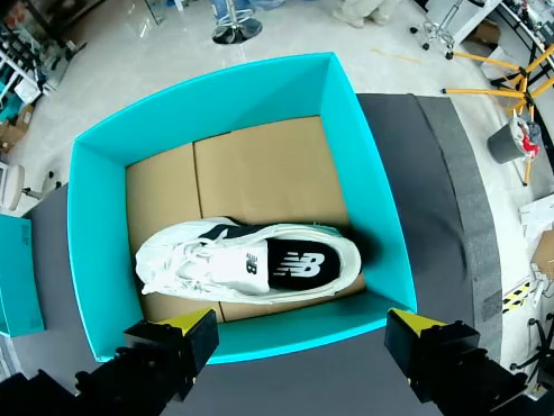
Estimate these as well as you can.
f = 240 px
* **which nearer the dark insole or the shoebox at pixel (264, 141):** dark insole
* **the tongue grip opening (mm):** 44
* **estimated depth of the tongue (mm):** 229
